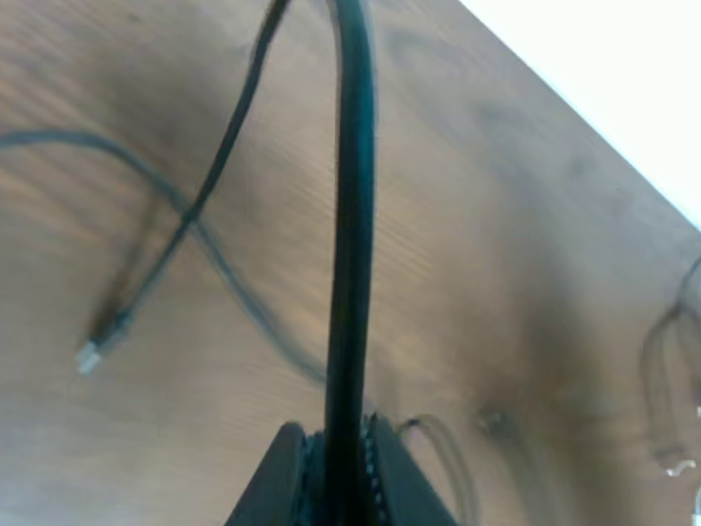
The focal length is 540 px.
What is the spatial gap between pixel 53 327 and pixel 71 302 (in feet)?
0.046

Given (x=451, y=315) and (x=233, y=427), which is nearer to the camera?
(x=233, y=427)

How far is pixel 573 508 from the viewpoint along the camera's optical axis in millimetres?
453

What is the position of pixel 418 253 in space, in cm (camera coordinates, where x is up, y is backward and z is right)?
(0.7, -40.0, 5.0)

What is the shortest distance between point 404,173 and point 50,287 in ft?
0.838

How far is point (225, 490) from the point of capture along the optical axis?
0.923ft

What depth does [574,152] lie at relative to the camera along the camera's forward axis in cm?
56.7

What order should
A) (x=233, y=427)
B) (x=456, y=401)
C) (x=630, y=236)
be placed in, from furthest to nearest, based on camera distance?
(x=630, y=236) > (x=456, y=401) > (x=233, y=427)

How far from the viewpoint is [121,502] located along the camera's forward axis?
250 mm

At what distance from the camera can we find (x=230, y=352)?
298 millimetres

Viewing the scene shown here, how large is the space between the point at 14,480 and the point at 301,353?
0.518ft

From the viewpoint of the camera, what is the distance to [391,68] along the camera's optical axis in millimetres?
421

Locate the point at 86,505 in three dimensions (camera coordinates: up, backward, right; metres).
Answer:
(-0.112, -0.241, -0.122)

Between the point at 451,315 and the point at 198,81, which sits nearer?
the point at 198,81

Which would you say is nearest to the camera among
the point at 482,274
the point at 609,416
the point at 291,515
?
the point at 291,515

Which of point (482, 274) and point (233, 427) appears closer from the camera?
point (233, 427)

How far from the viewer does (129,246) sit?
0.275 metres

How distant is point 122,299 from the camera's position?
26.8 cm

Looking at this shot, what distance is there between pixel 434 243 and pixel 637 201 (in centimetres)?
35.2

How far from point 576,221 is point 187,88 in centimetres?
40.2

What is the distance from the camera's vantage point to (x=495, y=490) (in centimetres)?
40.2

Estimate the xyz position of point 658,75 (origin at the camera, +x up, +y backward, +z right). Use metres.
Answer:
(0.182, -0.526, 0.299)

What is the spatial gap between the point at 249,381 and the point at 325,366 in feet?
0.170
